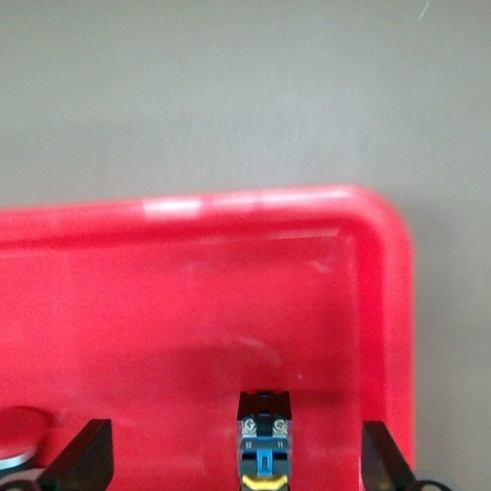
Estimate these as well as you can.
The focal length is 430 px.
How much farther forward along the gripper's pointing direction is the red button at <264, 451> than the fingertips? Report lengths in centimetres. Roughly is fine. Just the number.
6
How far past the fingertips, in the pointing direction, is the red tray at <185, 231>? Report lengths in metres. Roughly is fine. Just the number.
0.08
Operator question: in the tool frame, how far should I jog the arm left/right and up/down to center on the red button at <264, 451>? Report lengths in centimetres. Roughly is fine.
1 right / 4 down
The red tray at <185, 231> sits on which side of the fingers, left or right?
left
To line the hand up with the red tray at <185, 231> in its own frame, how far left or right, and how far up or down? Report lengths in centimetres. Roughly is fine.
3 left / 8 up
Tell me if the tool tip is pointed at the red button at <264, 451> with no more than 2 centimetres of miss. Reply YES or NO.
NO.
